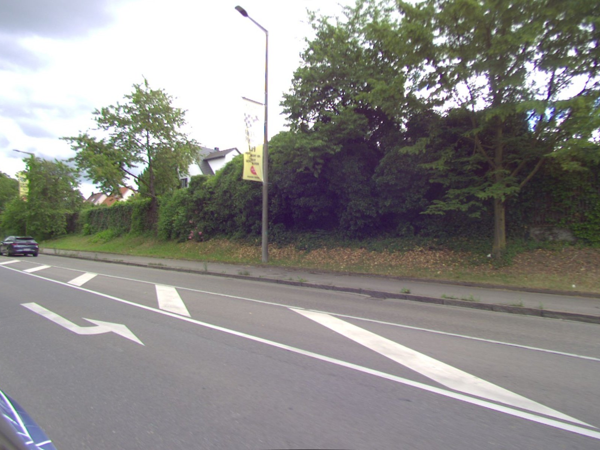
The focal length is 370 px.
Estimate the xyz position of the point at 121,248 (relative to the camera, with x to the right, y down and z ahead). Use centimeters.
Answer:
(-1415, 185, 3007)

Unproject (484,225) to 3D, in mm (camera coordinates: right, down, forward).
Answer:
(7021, 40, 14037)

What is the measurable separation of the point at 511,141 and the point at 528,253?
3.66 meters

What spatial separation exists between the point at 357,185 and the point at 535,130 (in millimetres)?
6543

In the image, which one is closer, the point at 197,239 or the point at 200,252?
the point at 200,252

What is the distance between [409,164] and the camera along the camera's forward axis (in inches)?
538

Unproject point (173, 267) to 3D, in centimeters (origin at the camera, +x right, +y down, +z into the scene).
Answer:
(-593, 194, 1779)

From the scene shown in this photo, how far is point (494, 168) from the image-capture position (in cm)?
1286

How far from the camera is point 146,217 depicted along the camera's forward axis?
110ft

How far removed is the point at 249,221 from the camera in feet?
67.0

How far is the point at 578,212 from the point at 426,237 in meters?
5.08

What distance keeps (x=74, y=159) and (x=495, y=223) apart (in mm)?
27077

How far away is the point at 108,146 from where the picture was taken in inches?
1078

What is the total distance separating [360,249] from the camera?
16.3 metres

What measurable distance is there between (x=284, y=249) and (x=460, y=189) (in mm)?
9090

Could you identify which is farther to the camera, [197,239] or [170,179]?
[170,179]

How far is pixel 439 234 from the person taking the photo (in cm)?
1480

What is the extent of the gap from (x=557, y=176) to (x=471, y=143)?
10.0 feet

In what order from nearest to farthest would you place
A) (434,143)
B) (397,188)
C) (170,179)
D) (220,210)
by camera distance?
(434,143) → (397,188) → (220,210) → (170,179)

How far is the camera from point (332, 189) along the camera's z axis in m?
16.2

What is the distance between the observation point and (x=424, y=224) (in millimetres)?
15021

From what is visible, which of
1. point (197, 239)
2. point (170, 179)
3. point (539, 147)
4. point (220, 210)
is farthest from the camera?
point (170, 179)
